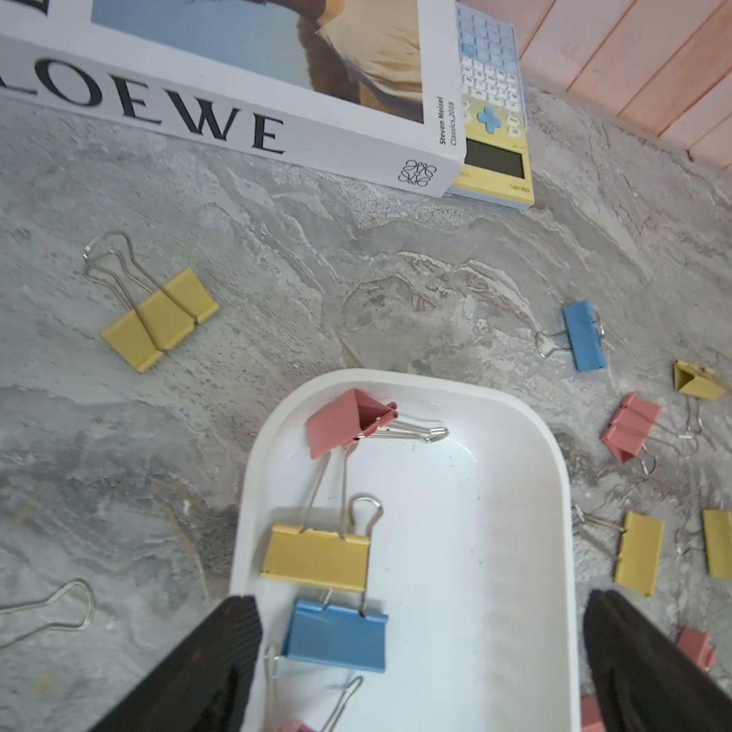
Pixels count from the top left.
fingertips to the pink clip at column 348, row 420 along approach axis - 4 inches
sideways move to the yellow clip at column 718, row 520 - right: 10 inches
measured fingertip distance to the box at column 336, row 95 - 10 inches
forward reach from the fingertips to the blue binder clip at column 584, row 326 - 9 inches
